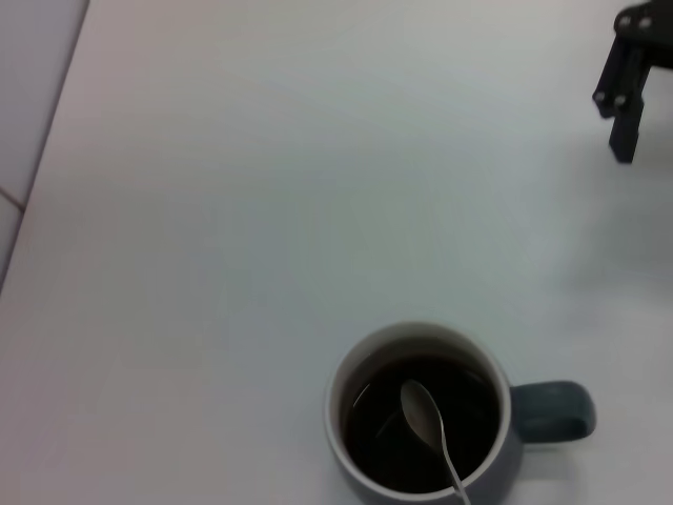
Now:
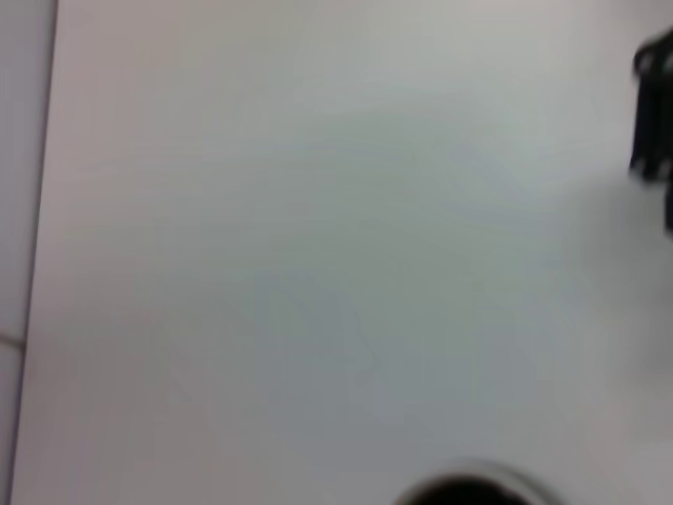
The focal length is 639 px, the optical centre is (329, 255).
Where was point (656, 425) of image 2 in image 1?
[593, 335]
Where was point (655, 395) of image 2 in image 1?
[597, 311]
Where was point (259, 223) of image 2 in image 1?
[270, 122]
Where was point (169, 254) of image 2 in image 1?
[180, 136]
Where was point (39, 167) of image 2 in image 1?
[66, 40]
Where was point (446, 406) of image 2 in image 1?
[413, 298]
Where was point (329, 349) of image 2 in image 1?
[316, 239]
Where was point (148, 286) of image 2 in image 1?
[155, 162]
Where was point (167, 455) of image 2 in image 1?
[150, 307]
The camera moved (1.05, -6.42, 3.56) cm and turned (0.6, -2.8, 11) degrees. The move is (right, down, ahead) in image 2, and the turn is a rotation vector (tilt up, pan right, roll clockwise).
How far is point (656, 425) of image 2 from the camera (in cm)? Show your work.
In image 1: (593, 335)
Lens distortion: small
With the camera's turn undone = (593, 335) rotated by (-0.6, 2.8, -11) degrees = (642, 288)
Shift in y = 288 - 425 = -137 px
Pixels from centre = 288 - 255 = 33 px
Depth = (focal length * move down - pixels from centre * move ahead) / shift = (639 * (-6.42) - 33 * 3.56) / (-137) = (-4102.38 - 117.48) / (-137) = -4219.86 / (-137) = 30.8 cm
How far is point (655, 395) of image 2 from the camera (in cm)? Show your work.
In image 1: (597, 311)
Lens distortion: small
With the camera's turn undone = (597, 311) rotated by (-0.6, 2.8, -11) degrees = (641, 263)
Shift in y = 263 - 395 = -132 px
Pixels from centre = 263 - 255 = 8 px
Depth = (focal length * move down - pixels from centre * move ahead) / shift = (639 * (-6.42) - 8 * 3.56) / (-132) = (-4102.38 - 28.48) / (-132) = -4130.86 / (-132) = 31.3 cm
